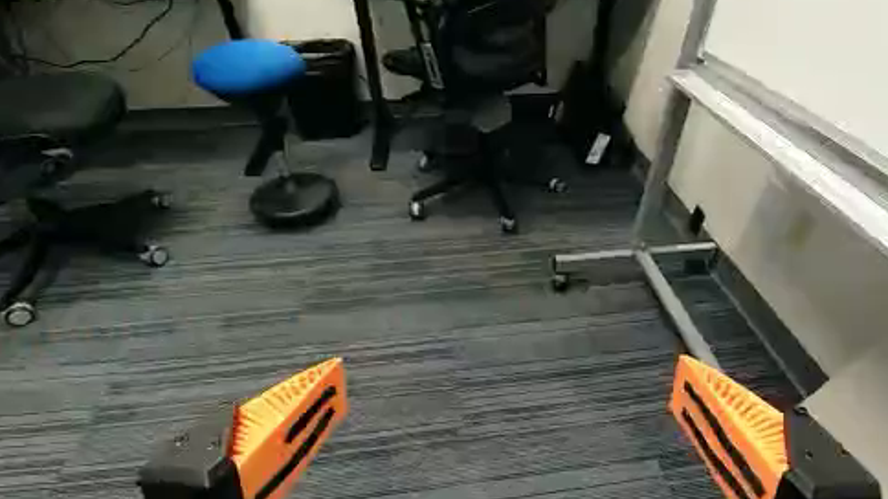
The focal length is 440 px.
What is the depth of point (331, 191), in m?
1.705
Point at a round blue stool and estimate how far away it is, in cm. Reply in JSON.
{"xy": [248, 68], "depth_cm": 126.3}
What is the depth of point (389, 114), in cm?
240.5
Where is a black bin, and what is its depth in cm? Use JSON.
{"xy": [331, 90], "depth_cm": 207.4}
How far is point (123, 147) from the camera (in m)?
2.086
